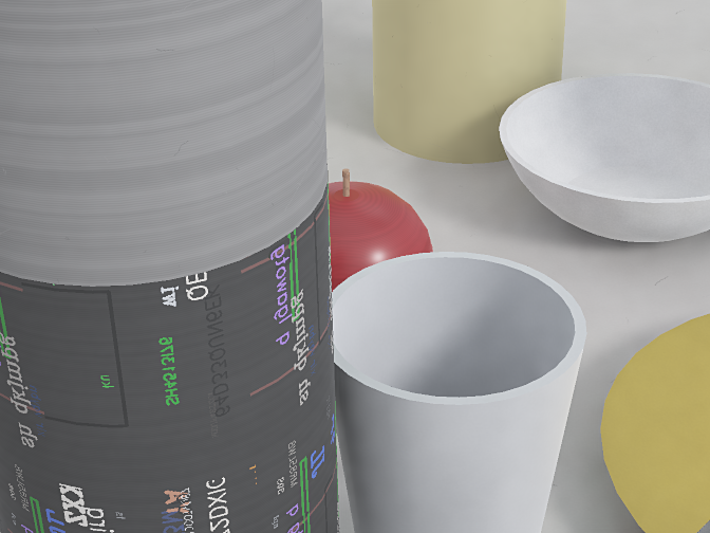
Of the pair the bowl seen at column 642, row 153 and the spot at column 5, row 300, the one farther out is the bowl seen at column 642, row 153.
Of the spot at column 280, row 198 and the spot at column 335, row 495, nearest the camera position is the spot at column 280, row 198.
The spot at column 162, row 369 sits 28.5cm from the camera.
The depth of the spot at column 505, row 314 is 39.7cm.
